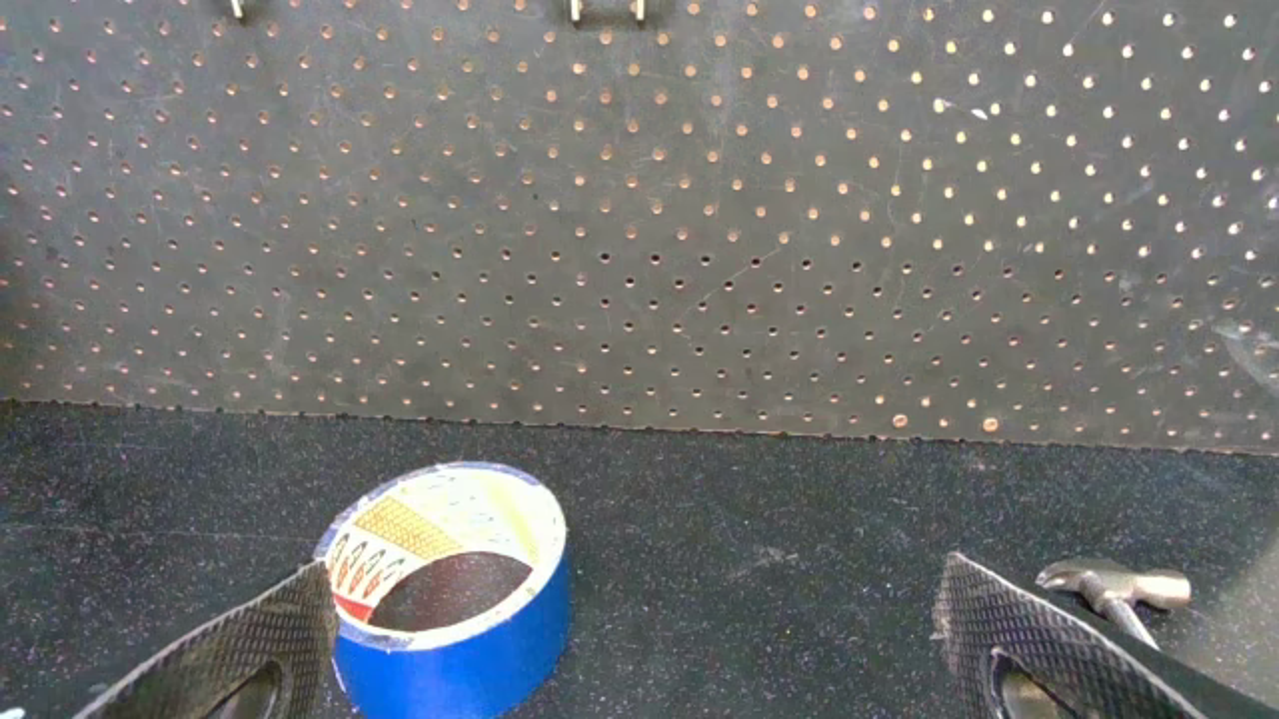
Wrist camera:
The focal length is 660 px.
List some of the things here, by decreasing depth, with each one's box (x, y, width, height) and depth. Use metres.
- silver hammer: [1035, 559, 156, 90]; 0.264 m
- blue tape roll: [316, 463, 254, 256]; 0.217 m

